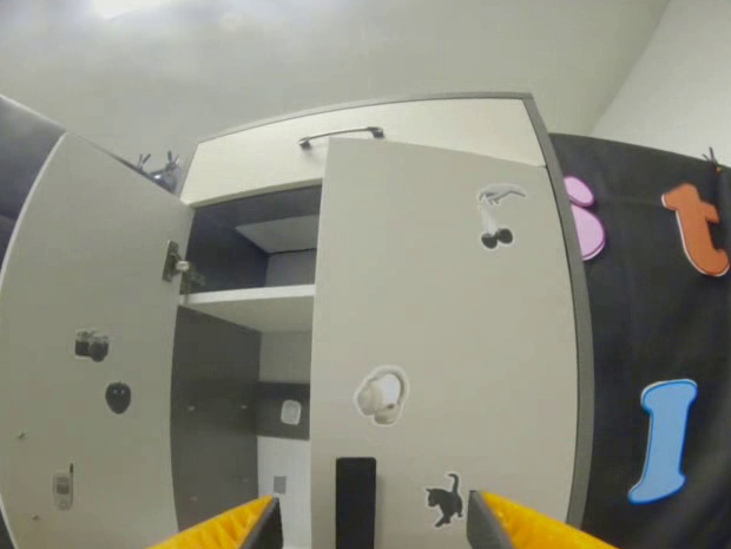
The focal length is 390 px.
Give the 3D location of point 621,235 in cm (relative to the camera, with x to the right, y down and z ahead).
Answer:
(53.7, -12.0, 67.3)

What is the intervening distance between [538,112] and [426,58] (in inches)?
54.04

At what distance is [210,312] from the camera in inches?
20.73

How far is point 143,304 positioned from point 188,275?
94 millimetres

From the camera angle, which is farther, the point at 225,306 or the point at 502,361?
the point at 225,306

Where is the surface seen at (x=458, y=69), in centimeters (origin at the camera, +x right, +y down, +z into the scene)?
(42.2, -113.5, 153.6)

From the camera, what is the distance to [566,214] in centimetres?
37.6

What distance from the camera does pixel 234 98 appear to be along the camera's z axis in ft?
5.401

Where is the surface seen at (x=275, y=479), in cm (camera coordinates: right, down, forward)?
(-18.1, 44.5, 62.1)

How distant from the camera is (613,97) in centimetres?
149.7

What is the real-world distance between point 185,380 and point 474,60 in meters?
1.821

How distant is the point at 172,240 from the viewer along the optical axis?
461 mm

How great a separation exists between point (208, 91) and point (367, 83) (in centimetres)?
76.3

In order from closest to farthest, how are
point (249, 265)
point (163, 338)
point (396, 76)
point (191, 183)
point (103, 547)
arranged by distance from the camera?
1. point (103, 547)
2. point (163, 338)
3. point (191, 183)
4. point (249, 265)
5. point (396, 76)

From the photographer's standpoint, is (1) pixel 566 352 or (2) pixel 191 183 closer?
(1) pixel 566 352

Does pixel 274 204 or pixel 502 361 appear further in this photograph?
pixel 274 204

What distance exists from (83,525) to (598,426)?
84.6 centimetres

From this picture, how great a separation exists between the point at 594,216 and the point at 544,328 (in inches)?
20.84

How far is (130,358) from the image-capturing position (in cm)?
36.8

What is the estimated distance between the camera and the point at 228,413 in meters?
0.551

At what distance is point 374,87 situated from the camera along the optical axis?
1.677 m

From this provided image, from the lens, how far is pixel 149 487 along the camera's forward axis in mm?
338

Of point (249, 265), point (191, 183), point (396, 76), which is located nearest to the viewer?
point (191, 183)
